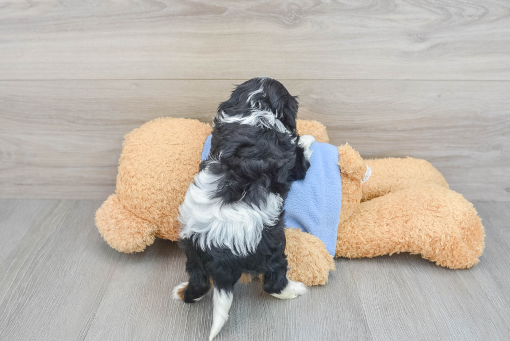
Work out how far the teddy bear located at (337, 208) is from the camera's viewpoint. Use centimetres.
The teddy bear located at (337, 208) has a depth from the camera of 58.5 cm.
Is point (157, 248) nearer to the point the photo was taken from than point (279, 112)? Reply YES or NO.
NO
Estimate how far from the lens point (372, 127) is. Use centimetres.
The camera is separated from point (372, 127) by 70.0 cm.
How far is the teddy bear located at (337, 208) away from point (27, 169)? Use centimetres.
Point (27, 169) lies at a distance from the teddy bear located at (337, 208) of about 47.2 cm.
how far is point (279, 112) from point (372, 127) in real life
Use centimetres.
The segment joining point (372, 127) and point (279, 112) has a length of 20.3 cm.
Work out how far point (27, 169) is from the camera's viewpoint. Use centimetres.
Seen from the camera, point (27, 169) lies at a depth of 74.1 cm.
